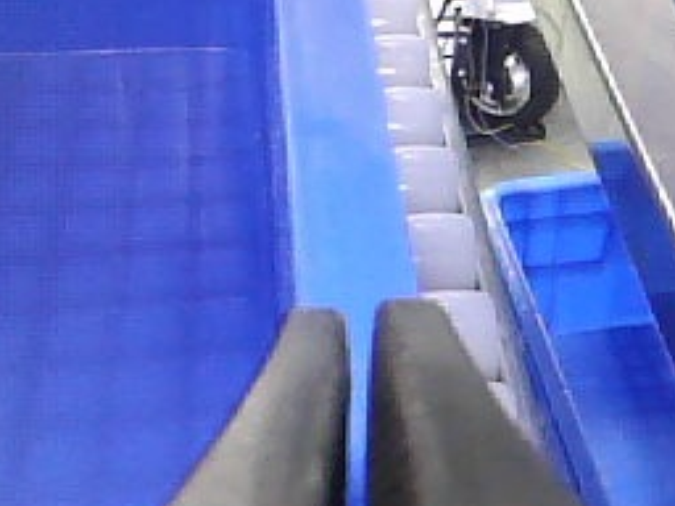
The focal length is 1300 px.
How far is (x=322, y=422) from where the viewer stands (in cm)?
9.7

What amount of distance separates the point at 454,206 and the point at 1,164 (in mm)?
151

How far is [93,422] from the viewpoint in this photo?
1.145 ft

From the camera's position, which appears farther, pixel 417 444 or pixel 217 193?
pixel 217 193

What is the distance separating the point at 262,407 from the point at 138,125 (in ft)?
1.16

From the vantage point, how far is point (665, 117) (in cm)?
38.8

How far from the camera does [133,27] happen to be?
18.33 inches

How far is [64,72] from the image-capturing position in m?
0.46

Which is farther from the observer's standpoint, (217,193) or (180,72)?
(180,72)

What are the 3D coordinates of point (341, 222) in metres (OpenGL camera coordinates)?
(0.001, 0.004, -0.165)

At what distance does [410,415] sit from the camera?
97mm

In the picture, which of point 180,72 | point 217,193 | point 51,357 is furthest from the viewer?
point 180,72

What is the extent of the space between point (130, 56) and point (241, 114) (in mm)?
53

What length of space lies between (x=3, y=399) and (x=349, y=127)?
0.20 meters

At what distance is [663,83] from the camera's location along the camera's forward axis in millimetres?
400

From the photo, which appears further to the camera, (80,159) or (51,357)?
(80,159)

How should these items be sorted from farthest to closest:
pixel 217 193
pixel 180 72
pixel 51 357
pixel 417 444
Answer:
pixel 180 72 > pixel 217 193 > pixel 51 357 > pixel 417 444

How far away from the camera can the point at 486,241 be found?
451 mm

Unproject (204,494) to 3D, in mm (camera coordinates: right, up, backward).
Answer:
(-8, -15, -86)

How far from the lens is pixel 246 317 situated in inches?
14.86

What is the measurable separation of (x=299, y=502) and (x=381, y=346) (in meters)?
0.03

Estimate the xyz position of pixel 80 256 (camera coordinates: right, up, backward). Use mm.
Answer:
(-77, -1, -398)
